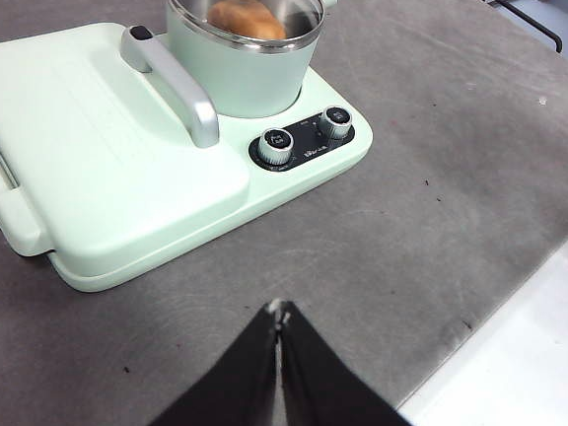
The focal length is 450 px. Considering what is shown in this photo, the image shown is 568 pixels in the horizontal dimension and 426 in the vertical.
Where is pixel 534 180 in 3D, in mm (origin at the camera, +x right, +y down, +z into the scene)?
(336, -43, 607)

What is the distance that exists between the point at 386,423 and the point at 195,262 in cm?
36.3

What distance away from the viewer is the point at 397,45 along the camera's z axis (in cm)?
73.7

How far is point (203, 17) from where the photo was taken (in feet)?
1.57

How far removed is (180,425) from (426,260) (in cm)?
44.7

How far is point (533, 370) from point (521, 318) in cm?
5.4

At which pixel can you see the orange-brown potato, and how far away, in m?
(247, 19), 0.446 m

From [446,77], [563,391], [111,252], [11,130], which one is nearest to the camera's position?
[111,252]

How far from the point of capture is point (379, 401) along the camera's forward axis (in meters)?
0.08

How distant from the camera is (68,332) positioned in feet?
1.17

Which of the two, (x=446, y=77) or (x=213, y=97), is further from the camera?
(x=446, y=77)

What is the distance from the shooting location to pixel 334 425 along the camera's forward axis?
0.227 ft

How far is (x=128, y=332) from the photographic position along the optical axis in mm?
368

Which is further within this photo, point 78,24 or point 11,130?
point 78,24

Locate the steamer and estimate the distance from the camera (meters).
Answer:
(237,69), 0.419 meters

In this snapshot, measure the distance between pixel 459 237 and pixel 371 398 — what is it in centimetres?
47.5

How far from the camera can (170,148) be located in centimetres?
37.7

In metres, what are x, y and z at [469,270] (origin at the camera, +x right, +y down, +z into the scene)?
(0.201, 0.062, 0.489)

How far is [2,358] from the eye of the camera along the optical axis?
0.34 meters
